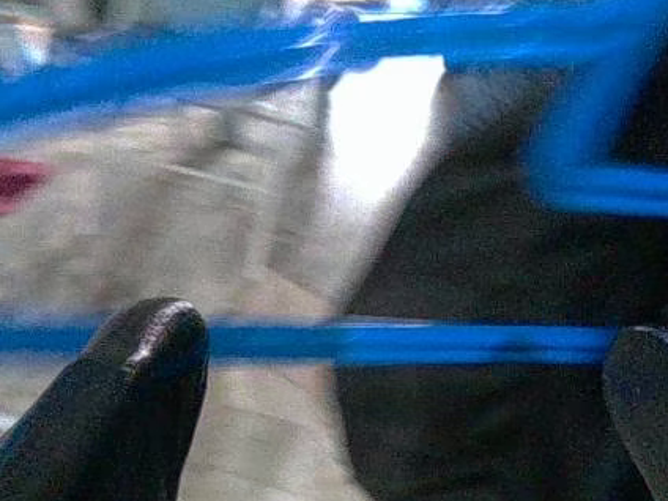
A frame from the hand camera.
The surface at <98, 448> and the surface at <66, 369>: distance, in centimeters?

Roughly 1.4 cm.

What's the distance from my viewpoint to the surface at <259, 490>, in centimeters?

Roughly 94.4 cm.

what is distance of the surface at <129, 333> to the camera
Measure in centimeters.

Roughly 8.1 cm.

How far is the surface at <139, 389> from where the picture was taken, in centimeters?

Roughly 7.3 cm.

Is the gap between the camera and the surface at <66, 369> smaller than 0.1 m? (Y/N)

Y.

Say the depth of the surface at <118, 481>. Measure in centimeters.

Roughly 6.7 cm.

